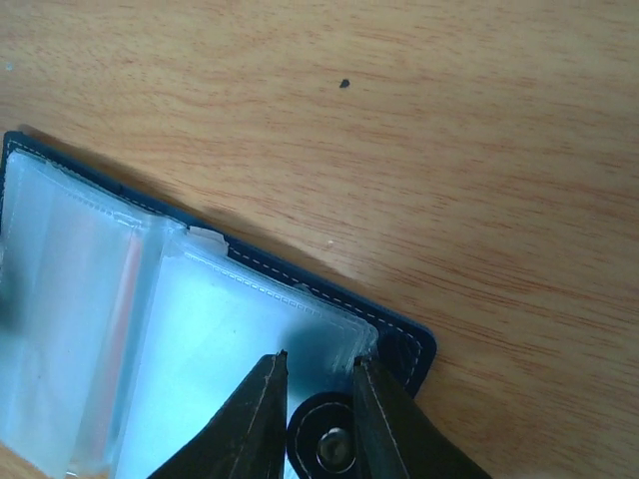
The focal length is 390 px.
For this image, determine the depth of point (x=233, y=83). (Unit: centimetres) 10.5 cm
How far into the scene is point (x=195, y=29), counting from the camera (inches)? 4.2 in
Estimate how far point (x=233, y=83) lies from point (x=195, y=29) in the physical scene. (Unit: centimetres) 1.9 cm
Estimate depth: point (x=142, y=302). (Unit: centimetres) 11.7 cm
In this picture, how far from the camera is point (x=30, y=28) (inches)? 5.2 in
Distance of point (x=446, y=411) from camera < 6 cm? no
